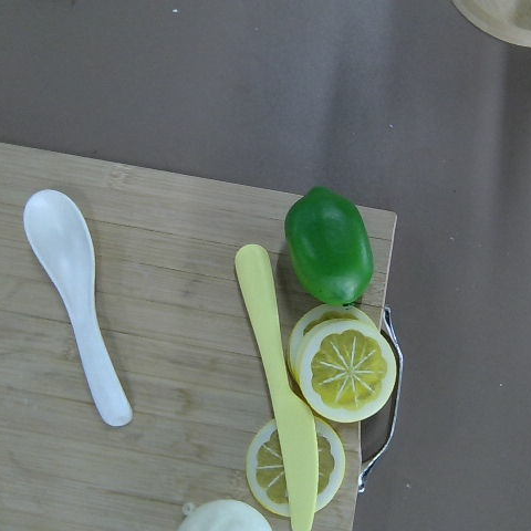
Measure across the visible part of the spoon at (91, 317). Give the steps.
True size ≈ 15.1 cm
Edges: (41, 191), (131, 417)
Size in the image = √((131 − 41)² + (417 − 191)²) = 243 px
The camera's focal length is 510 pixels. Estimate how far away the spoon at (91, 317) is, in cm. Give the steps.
Depth = focal length × true size / size in the image = 510 × 15.1 / 243 = 31.7 cm
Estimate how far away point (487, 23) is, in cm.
38.0
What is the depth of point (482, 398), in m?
0.33
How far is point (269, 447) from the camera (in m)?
0.30
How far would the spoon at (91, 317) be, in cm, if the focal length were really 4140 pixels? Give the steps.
Depth = focal length × true size / size in the image = 4140 × 15.1 / 243 = 257.3 cm
